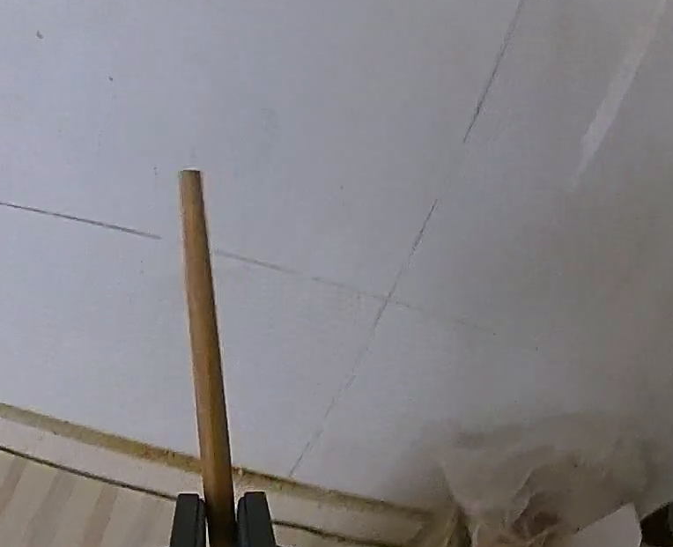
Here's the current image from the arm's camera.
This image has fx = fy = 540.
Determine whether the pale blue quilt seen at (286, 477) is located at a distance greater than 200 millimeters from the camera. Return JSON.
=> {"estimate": null}
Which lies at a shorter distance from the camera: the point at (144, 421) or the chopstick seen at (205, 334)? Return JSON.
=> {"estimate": "chopstick seen at (205, 334)"}
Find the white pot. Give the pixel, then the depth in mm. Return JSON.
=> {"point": null, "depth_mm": null}
